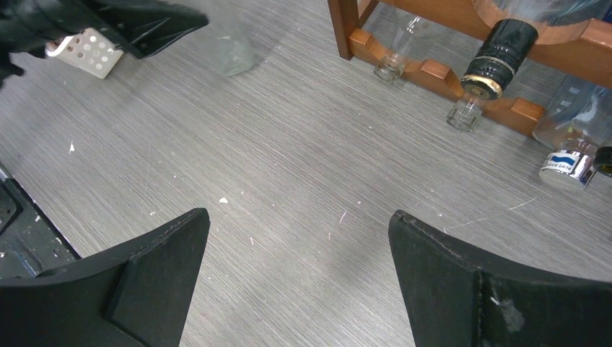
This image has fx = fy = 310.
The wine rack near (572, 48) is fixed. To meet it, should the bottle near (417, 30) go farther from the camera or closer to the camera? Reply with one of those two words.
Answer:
Closer.
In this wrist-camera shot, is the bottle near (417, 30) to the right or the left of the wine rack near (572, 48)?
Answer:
Left.
